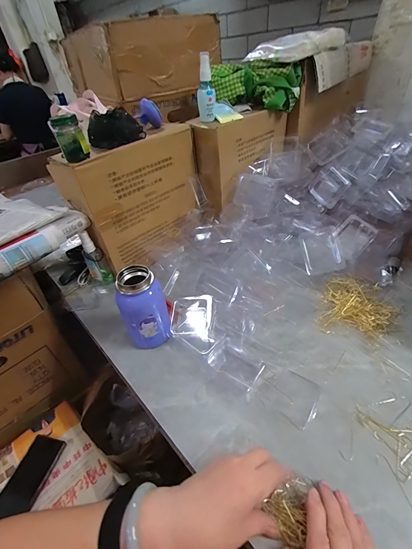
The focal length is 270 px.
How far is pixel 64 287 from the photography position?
633mm

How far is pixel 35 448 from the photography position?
62.2cm

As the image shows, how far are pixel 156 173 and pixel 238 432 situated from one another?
505 millimetres

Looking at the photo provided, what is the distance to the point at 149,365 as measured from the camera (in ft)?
1.481

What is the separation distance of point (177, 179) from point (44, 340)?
1.586 feet

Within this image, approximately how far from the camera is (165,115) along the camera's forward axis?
0.750 m

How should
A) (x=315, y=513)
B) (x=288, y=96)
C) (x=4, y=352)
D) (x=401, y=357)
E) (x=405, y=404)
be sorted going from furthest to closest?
(x=288, y=96) > (x=4, y=352) > (x=401, y=357) > (x=405, y=404) > (x=315, y=513)

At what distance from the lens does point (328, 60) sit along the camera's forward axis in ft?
2.174

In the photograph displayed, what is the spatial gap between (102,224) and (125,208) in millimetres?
58

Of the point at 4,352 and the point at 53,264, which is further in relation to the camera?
the point at 53,264

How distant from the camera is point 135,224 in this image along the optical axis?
59.1 centimetres

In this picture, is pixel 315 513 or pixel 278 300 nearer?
pixel 315 513

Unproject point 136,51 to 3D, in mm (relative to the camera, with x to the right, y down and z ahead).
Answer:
(-164, -526, 631)

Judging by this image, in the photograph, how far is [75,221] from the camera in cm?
51.8

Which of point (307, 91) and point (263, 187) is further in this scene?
point (307, 91)

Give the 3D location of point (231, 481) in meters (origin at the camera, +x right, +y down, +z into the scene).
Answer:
(0.024, 0.196, 0.252)

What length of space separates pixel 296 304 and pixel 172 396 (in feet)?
0.939

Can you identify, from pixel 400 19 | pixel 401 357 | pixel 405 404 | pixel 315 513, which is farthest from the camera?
pixel 400 19

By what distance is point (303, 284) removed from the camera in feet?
1.852

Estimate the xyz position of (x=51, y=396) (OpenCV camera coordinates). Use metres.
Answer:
(-0.411, 0.326, 0.711)

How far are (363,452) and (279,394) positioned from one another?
0.116 meters

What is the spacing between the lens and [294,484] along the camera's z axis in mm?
311

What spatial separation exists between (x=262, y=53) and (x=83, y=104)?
451 millimetres
